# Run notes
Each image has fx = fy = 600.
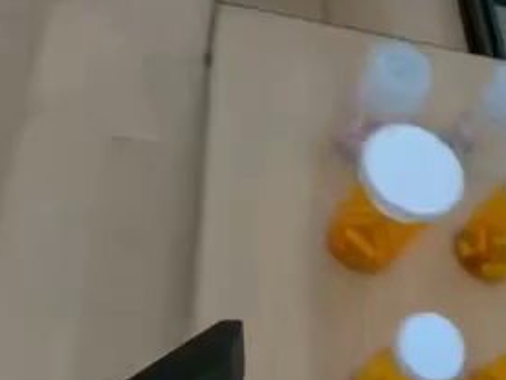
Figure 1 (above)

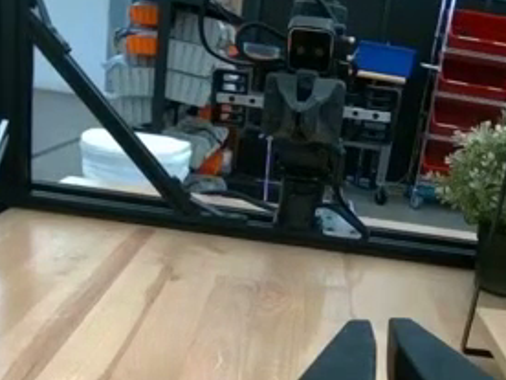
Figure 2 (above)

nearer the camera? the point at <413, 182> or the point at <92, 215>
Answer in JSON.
{"result": "point at <92, 215>"}
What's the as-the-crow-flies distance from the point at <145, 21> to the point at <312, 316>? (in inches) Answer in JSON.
{"result_in": 107.1}
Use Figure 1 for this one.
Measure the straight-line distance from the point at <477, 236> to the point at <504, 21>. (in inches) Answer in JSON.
{"result_in": 70.6}
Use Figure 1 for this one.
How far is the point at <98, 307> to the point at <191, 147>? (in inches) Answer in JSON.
{"result_in": 4.4}
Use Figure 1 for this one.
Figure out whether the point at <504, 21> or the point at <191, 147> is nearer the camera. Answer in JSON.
{"result": "point at <191, 147>"}
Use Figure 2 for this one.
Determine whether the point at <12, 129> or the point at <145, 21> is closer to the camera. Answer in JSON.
{"result": "point at <12, 129>"}
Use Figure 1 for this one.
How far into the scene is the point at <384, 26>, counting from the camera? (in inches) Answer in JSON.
{"result_in": 18.0}
